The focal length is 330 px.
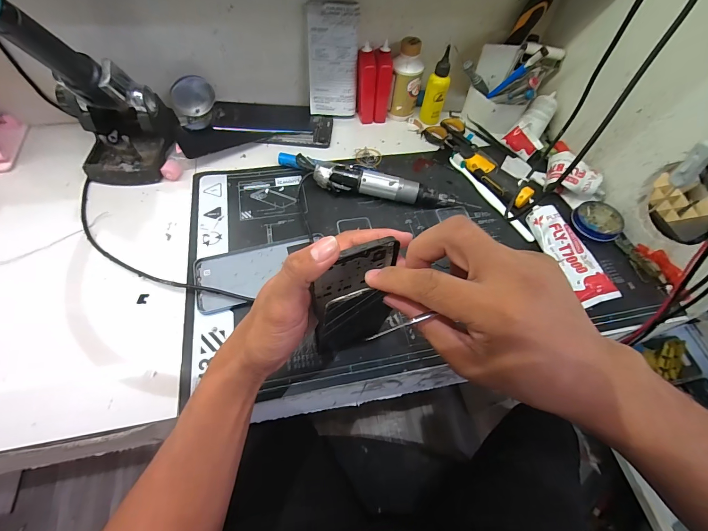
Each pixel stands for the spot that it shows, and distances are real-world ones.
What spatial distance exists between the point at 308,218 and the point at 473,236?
297 mm

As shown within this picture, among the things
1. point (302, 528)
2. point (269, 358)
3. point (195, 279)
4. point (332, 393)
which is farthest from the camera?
point (302, 528)

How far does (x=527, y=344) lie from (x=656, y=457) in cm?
10.5

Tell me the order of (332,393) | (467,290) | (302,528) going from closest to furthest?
(467,290) → (332,393) → (302,528)

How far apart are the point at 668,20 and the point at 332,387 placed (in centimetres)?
57.9

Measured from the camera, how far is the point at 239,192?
0.478 metres

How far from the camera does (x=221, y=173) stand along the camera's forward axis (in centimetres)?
49.7

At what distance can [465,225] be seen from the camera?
7.36 inches

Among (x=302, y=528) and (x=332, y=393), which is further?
(x=302, y=528)

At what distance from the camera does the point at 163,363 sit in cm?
34.8

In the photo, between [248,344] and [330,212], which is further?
[330,212]

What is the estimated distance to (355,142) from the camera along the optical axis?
0.559 meters

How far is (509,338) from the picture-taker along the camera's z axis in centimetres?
17.5

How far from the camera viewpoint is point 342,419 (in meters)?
1.033

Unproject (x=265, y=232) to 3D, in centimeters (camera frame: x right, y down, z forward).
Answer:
(-11.9, -4.5, 44.5)

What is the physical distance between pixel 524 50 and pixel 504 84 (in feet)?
0.167

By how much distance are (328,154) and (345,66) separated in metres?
0.137

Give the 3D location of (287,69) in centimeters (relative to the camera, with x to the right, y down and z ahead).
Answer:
(-10.9, -31.9, 54.1)

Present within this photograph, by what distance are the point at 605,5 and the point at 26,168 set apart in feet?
2.800

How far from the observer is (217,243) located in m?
0.432

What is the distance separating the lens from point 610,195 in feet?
1.601

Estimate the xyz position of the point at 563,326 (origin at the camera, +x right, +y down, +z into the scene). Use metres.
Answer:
(0.113, 0.033, 0.179)

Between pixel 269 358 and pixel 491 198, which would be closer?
pixel 269 358
